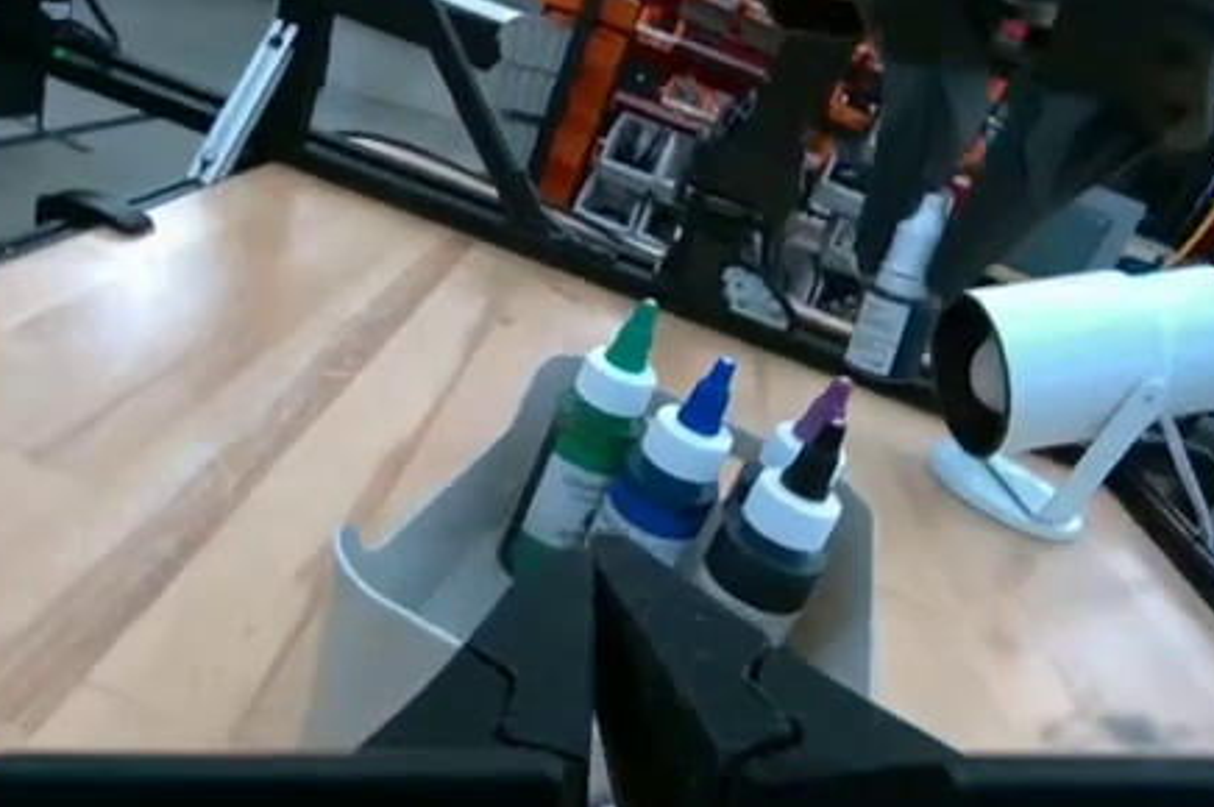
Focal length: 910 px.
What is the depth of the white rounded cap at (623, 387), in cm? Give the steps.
True size: about 2.7 cm
Endpoints: (580, 367), (650, 400)
Apparent size = sqrt((650 - 580)^2 + (400 - 367)^2) = 77 px
Depth = focal length * true size / apparent size = 910 * 2.7 / 77 = 31.9 cm
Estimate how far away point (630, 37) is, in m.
2.350
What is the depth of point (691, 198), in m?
0.712
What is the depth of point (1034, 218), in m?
0.222
